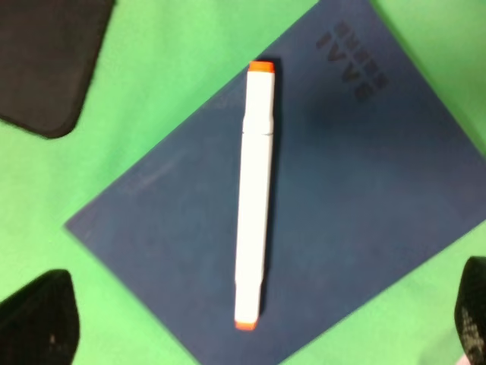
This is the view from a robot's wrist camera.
Input: Suppose the picture is shown in a mirror. Does the notebook cover seen at [378, 182] then appear on the left?
Output: Yes.
Input: Starting from the middle of the photo, should the arm slide left or right to avoid the notebook cover seen at [378, 182]?
Output: Left.
